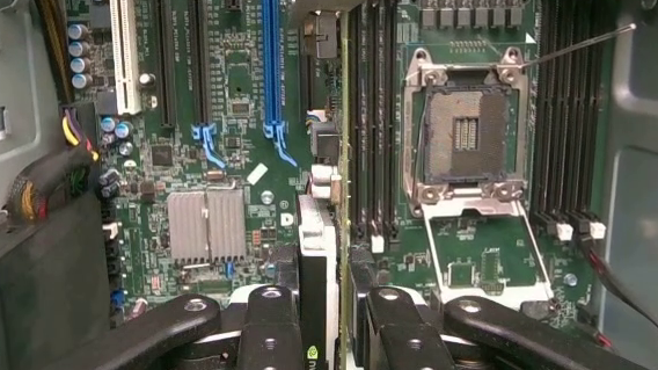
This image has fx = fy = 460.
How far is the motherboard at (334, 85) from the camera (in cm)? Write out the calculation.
Real size ≈ 31.6 cm
Endpoints: (73, 81), (606, 91)
Apparent size = √((606 − 73)² + (91 − 81)²) = 533 px
Depth = focal length × real size / apparent size = 460 × 31.6 / 533 = 27.3 cm
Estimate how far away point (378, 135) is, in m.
0.271
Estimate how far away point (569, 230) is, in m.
0.268
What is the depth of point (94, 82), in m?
0.261
